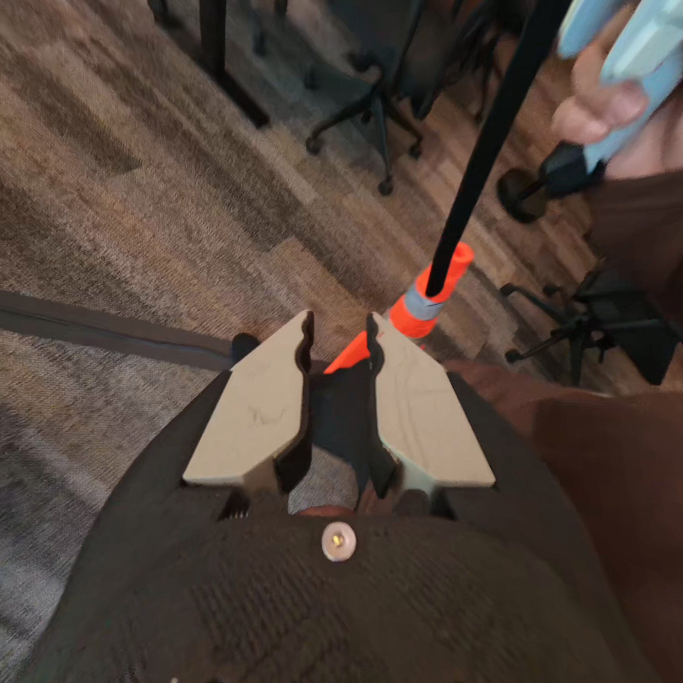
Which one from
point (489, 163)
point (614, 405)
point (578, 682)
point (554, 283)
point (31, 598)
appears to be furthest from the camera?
point (554, 283)

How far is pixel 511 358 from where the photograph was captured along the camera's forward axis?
58.08 inches

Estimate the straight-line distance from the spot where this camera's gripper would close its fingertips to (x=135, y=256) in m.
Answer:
1.065

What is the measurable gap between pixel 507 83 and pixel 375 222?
1359mm

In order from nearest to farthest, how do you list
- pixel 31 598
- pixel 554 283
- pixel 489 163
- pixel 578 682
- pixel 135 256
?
1. pixel 578 682
2. pixel 489 163
3. pixel 31 598
4. pixel 135 256
5. pixel 554 283

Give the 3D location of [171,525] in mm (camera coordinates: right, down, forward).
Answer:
(-33, 36, 56)

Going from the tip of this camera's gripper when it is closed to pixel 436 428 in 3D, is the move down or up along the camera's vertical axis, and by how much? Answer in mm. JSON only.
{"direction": "down", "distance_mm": 38}

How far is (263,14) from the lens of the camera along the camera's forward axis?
4.678ft

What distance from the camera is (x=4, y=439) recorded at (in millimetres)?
718

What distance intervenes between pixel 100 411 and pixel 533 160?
2.917 metres

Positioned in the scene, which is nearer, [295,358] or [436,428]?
[436,428]

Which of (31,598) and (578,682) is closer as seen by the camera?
(578,682)

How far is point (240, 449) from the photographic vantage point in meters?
0.070

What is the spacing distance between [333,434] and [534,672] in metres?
0.398

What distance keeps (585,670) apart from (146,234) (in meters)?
1.225

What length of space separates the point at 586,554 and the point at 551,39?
15.4 cm

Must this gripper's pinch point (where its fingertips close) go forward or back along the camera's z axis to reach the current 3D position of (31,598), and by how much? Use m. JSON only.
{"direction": "forward", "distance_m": 0.522}

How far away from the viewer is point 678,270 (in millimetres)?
206

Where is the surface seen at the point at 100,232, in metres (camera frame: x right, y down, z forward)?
(-0.770, -0.349, 0.914)

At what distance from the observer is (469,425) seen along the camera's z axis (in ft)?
0.249

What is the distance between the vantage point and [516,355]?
57.06 inches

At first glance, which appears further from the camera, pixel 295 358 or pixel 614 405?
pixel 614 405

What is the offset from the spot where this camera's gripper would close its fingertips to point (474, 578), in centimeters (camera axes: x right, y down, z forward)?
(2.1, 5.3, -10.7)

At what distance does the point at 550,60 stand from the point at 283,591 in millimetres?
4172

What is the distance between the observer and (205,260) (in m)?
1.025

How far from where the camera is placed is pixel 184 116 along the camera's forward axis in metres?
1.126

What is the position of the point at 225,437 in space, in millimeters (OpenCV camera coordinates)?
(-29, 24, 72)
